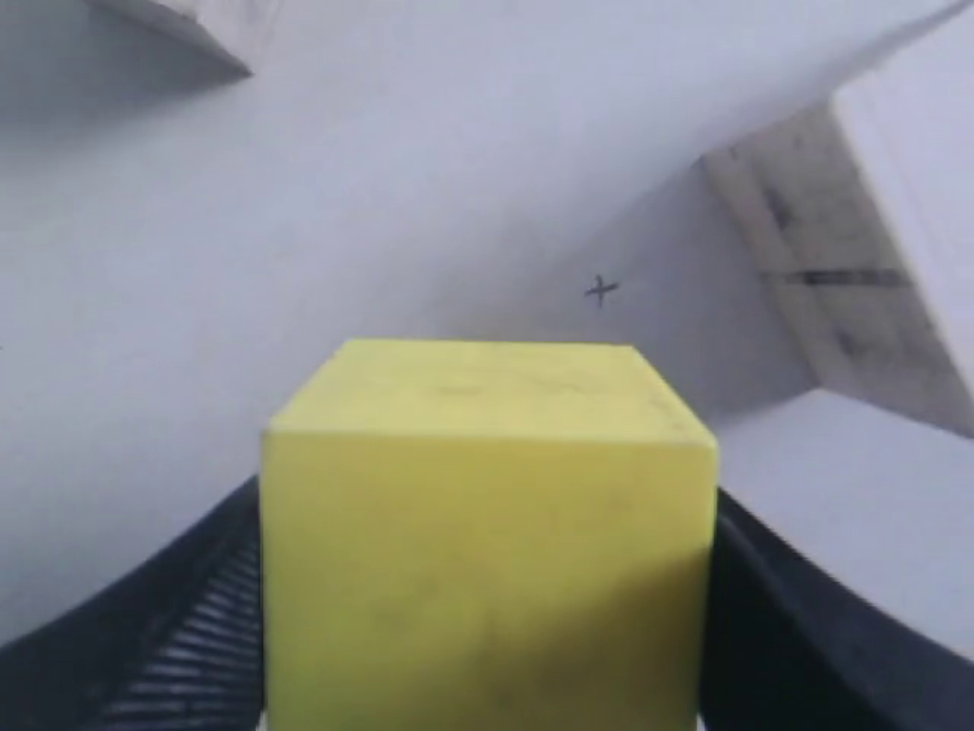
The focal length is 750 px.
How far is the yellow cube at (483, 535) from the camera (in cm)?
9.7
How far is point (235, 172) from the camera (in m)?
0.218
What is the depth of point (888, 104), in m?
0.145
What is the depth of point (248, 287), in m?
0.222
